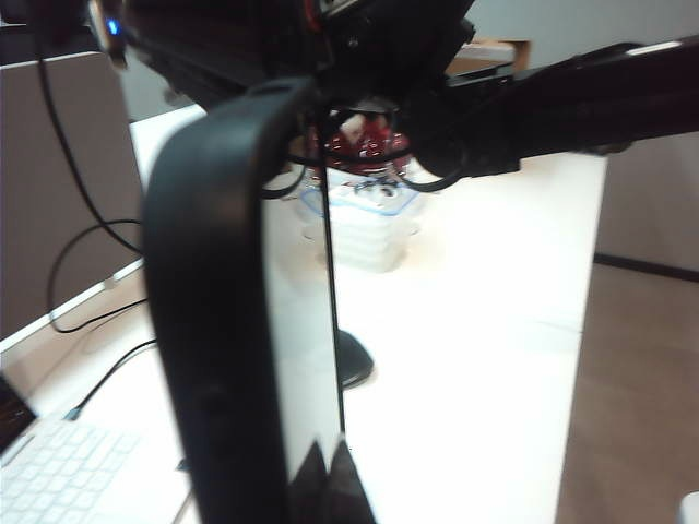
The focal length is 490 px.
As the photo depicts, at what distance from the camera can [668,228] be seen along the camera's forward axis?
2.143 meters

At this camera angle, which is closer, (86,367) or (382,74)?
(382,74)

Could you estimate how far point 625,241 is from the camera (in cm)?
225.6

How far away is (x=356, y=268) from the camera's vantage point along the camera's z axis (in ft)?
2.821

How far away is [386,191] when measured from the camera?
82.7cm

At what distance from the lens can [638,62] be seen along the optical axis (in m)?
0.276

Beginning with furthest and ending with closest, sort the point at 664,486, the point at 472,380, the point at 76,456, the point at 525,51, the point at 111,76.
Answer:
1. the point at 664,486
2. the point at 525,51
3. the point at 111,76
4. the point at 472,380
5. the point at 76,456

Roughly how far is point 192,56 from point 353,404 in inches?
18.15

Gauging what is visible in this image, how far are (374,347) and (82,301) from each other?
0.460 metres

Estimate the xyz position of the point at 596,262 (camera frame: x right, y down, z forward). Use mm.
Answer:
(1121, -3, 2347)

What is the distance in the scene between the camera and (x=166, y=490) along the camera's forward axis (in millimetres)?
489

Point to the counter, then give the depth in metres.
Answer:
[492, 329], 0.720 metres

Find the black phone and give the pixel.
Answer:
(213, 329)

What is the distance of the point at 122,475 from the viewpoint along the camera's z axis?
50.2cm

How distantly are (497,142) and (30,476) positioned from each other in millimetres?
541

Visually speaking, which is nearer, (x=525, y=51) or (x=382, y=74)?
(x=382, y=74)

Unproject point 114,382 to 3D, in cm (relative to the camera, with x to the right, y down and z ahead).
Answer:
(-30.6, 15.0, 62.4)

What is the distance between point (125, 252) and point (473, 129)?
0.680m

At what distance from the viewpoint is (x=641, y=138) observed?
29.2 centimetres
